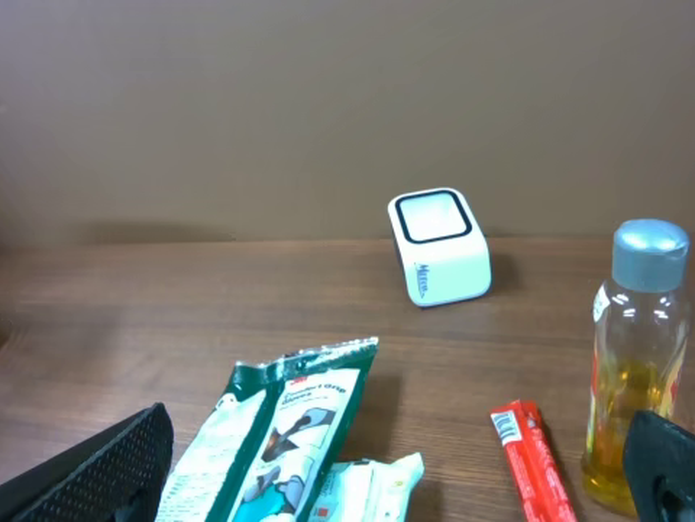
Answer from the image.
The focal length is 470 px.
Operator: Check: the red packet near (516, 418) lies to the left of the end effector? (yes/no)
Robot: no
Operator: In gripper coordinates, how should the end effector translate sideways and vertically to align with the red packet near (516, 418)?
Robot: 3.2 inches right; 6.4 inches down
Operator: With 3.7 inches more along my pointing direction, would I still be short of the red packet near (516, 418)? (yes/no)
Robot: yes
